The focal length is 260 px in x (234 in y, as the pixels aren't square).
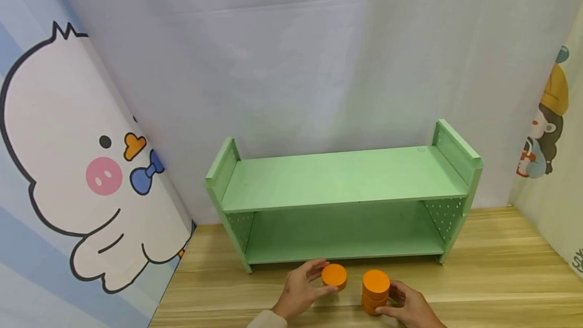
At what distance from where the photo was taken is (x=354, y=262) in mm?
666

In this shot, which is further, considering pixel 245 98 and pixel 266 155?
pixel 266 155

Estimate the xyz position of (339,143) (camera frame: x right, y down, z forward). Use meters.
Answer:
(0.126, -0.059, 0.687)

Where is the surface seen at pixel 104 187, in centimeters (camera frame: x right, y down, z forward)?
(-37.5, 5.3, 56.0)

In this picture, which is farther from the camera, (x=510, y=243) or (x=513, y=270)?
(x=510, y=243)

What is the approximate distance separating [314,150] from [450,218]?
0.374m

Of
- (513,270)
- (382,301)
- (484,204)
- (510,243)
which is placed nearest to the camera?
(382,301)

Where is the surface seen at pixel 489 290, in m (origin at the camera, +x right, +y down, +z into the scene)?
(0.449, 0.316, 0.562)

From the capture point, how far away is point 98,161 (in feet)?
1.829

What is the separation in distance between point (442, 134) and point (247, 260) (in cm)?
57.6

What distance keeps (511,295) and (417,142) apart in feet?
1.427

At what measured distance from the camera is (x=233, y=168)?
2.187 ft

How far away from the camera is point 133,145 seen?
0.655 m

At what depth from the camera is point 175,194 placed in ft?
2.649

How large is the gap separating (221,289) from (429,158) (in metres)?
0.618

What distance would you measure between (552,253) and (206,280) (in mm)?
877

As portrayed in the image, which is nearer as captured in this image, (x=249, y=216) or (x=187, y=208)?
(x=249, y=216)

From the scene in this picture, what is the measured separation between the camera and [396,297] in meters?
0.558

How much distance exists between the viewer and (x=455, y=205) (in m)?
0.566

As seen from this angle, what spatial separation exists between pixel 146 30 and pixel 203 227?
2.024 ft

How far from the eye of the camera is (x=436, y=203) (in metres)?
0.664

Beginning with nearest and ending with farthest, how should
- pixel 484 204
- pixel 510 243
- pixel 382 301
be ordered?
pixel 382 301, pixel 510 243, pixel 484 204

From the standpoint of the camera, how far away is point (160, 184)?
2.455ft
